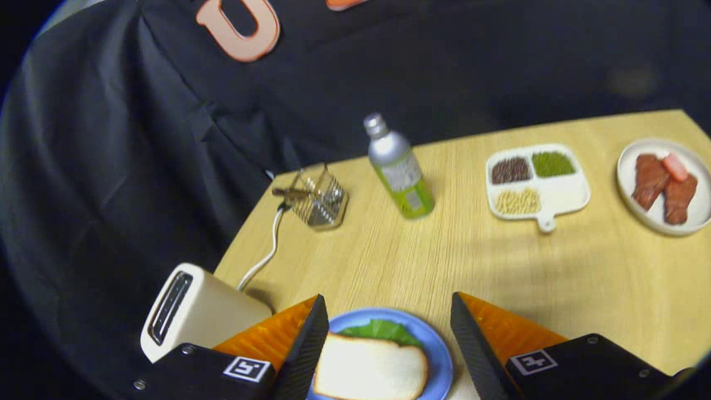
Input: From the camera's point of view, is the metal bottle or the pale wood-grain table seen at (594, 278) farther away?
Output: The metal bottle
Input: Do you know how wide the metal bottle is? I need it in cm. No need to be exact.
Output: ~6 cm
Input: The metal bottle seen at (399, 170) to the pale wood-grain table, how far? I need it in cm. No need to be exact.
Output: ~30 cm
Input: Say the depth of the round blue plate. I need it in cm. No need to be exact.
Output: ~23 cm
